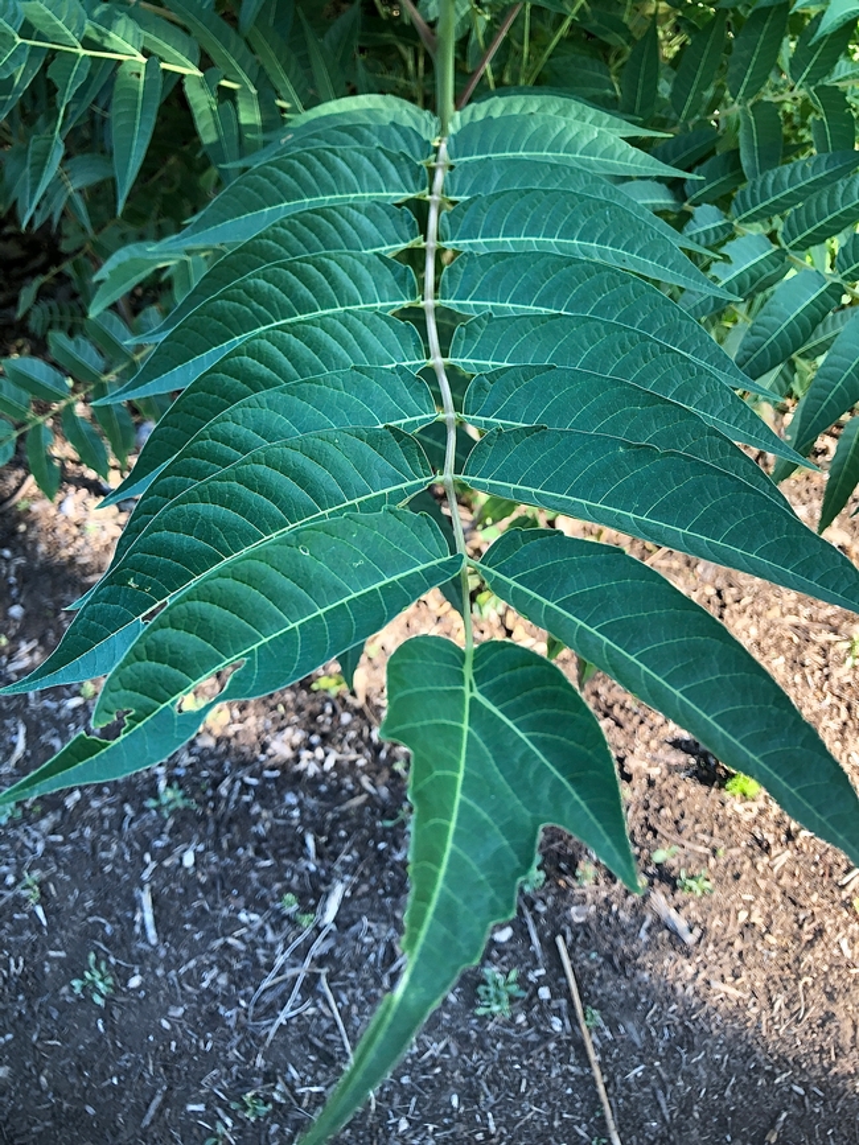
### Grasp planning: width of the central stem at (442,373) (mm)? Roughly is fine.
about 4 mm

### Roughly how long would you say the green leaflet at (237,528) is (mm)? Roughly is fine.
about 118 mm

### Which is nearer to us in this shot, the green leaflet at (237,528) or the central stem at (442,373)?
the green leaflet

